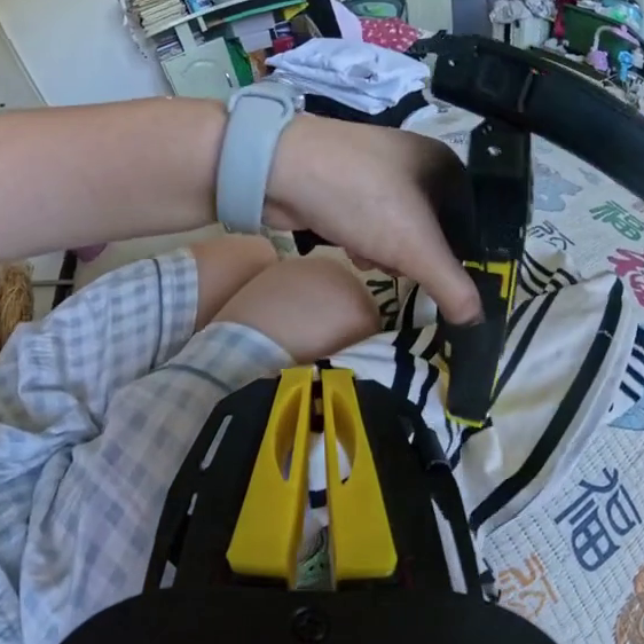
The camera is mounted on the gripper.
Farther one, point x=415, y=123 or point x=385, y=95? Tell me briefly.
Of point x=415, y=123 and point x=385, y=95, the one farther from the camera is point x=415, y=123.
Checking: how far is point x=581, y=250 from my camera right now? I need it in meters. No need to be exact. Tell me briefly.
The range from the camera to point x=581, y=250 is 0.34 m.
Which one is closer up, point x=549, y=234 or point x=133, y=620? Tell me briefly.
Of the two, point x=549, y=234 and point x=133, y=620, the one nearest the camera is point x=133, y=620.
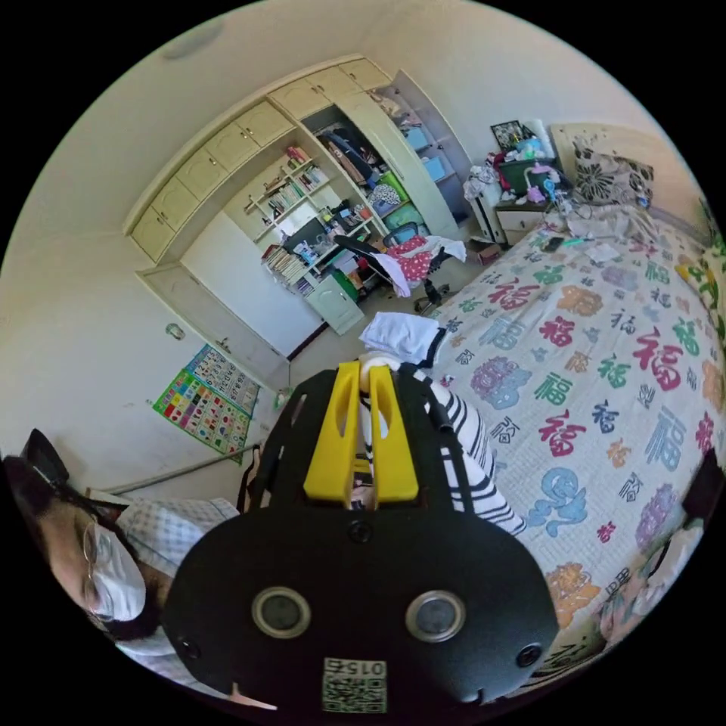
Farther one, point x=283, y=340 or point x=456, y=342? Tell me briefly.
Of point x=283, y=340 and point x=456, y=342, the one farther from the camera is point x=283, y=340.
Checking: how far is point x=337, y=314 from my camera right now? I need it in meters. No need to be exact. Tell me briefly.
The range from the camera to point x=337, y=314 is 2.55 m.
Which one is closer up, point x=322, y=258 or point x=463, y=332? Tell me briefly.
Of the two, point x=322, y=258 and point x=463, y=332, the one nearest the camera is point x=463, y=332.
